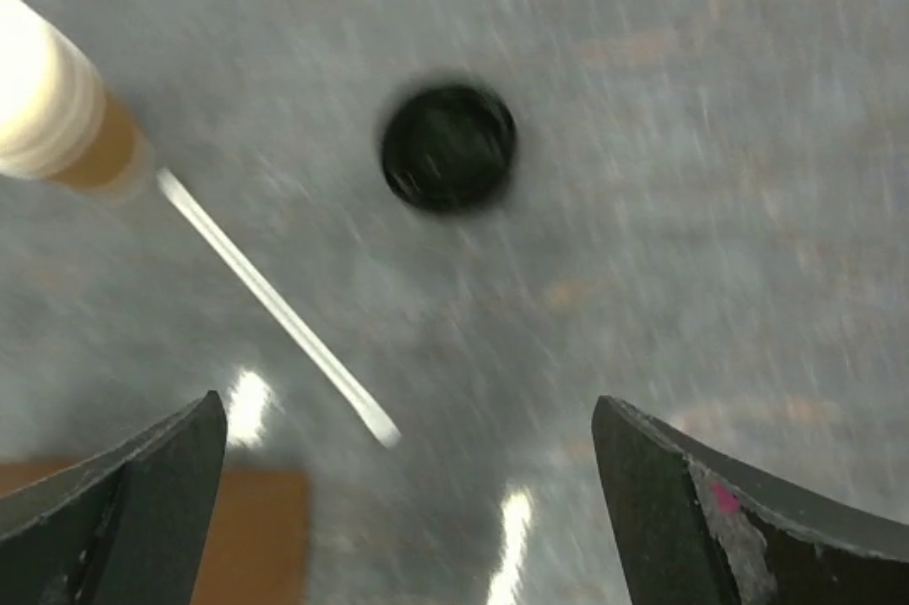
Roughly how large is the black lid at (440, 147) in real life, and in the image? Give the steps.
Physical size ≈ 8.6 cm
Opposite edges: (381, 147), (514, 147)
Size in pixels = 514 − 381 = 133 px
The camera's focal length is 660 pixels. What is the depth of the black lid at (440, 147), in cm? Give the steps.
Distance = focal length × physical size ÷ size in pixels = 660 × 8.6 ÷ 133 = 42.7 cm
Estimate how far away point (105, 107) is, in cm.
40.7
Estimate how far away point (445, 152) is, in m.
0.432
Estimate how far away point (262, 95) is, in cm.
46.8
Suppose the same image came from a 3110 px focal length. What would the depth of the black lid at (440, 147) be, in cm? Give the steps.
Distance = focal length × physical size ÷ size in pixels = 3110 × 8.6 ÷ 133 = 201.1 cm
